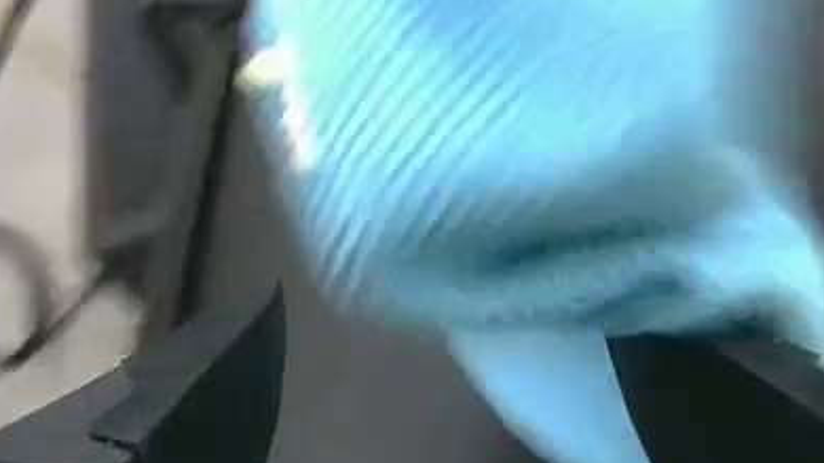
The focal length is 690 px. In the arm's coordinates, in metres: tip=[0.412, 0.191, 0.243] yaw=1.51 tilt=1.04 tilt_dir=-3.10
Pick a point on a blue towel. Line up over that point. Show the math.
Blue towel: at (514, 102)
Going straight down, the gripper lands at: (453, 320)
Gap right in the image ≈ 0.011 m
Gap up in the image ≈ 0.006 m
Image right, in the arm's axes = (cos(yaw), sin(yaw)) = (cos(1.51), sin(1.51)) = (0.061, 0.998)
Image up, in the arm's axes = (-sin(yaw), cos(yaw)) = (-0.998, 0.061)
Move = gap right * image right + gap up * image up = 0.011 * (0.061, 0.998) + 0.006 * (-0.998, 0.061) = (-0.005, 0.011) m
New position = tip + move = (0.412, 0.191) + (-0.005, 0.011) = (0.407, 0.202) m
Distance to move = sqrt((-0.005)^2 + 0.011^2) = 0.012 m
Lined up already (within 0.02 m)? 0.012 < 0.02, so yes
